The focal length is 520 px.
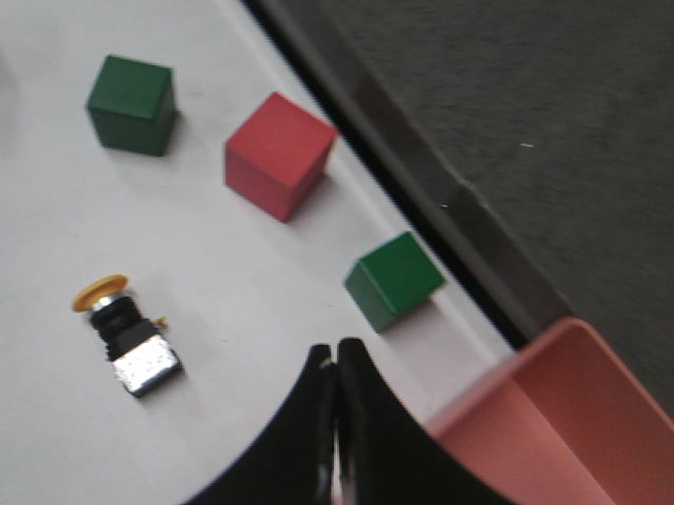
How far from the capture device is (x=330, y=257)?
1.333ft

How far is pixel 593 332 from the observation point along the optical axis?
0.31 m

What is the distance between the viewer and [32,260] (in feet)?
1.20

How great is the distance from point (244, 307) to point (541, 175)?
229 millimetres

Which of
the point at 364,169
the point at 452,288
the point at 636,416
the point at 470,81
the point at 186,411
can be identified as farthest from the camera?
the point at 364,169

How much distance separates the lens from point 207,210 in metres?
0.40

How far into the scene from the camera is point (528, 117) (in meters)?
0.37

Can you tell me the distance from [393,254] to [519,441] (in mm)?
163

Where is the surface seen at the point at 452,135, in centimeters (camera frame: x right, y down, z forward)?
(8.1, -7.2, 35.4)

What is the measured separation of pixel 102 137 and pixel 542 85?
33.1cm

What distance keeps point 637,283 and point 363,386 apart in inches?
12.27

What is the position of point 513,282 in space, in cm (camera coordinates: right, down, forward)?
(12.1, 2.8, 35.1)

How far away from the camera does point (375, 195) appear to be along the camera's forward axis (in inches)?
17.06

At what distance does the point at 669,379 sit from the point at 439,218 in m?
0.17

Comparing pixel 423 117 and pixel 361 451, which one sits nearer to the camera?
pixel 361 451

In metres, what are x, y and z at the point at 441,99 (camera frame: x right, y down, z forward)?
(0.076, -0.099, 0.363)

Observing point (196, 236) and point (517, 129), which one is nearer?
point (517, 129)

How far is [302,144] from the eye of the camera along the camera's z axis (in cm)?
37.1

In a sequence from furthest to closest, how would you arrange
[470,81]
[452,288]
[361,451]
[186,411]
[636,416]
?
[452,288], [470,81], [186,411], [636,416], [361,451]

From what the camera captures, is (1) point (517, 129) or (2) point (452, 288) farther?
(2) point (452, 288)

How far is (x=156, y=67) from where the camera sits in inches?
15.00

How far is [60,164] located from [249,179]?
14.4 centimetres

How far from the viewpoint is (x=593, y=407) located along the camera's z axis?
1.087ft
